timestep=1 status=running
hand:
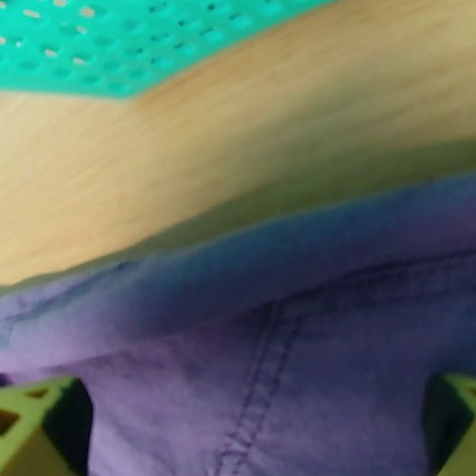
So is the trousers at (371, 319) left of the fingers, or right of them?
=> right
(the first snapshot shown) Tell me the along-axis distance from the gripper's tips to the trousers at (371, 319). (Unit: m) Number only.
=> 0.021
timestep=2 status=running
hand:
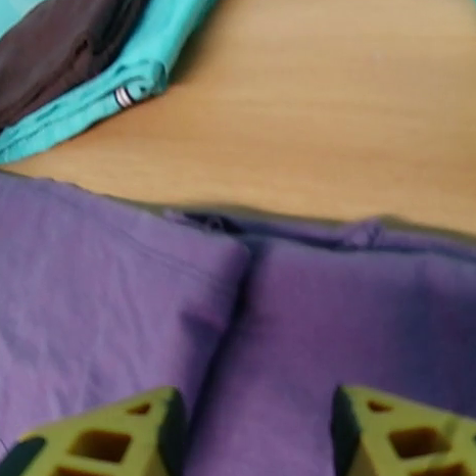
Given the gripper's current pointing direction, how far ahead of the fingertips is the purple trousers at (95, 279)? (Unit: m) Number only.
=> 0.140
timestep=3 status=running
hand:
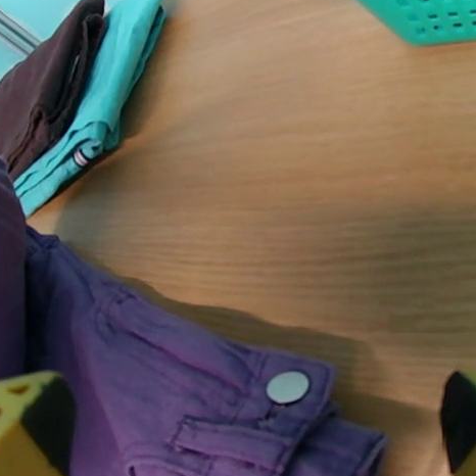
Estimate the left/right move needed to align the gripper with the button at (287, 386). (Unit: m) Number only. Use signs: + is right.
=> +0.008
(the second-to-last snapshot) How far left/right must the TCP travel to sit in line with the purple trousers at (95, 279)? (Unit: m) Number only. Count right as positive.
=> -0.104
